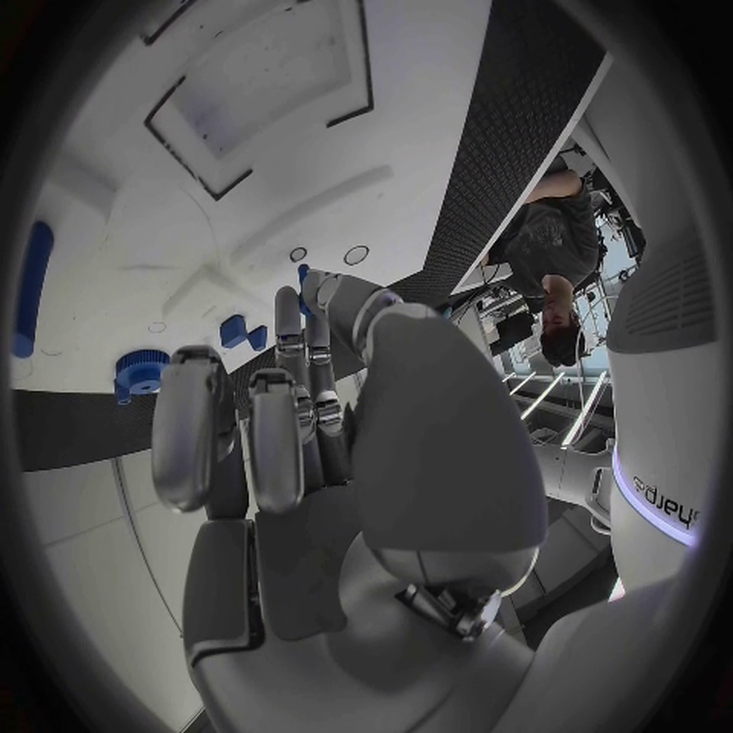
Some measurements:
I'm trying to tell which is farther from the camera, point (232, 240) or point (513, 338). Use a full sentence. Comparing point (513, 338) and point (232, 240), the more distant object is point (513, 338).
I'm trying to tell which is farther from the camera, point (367, 217) or point (199, 213). Use a full sentence. Comparing point (199, 213) and point (367, 217), the more distant object is point (367, 217).
I'm trying to tell which is farther from the camera, point (341, 206) or point (209, 240). Use a full sentence. Comparing point (209, 240) and point (341, 206), the more distant object is point (341, 206).
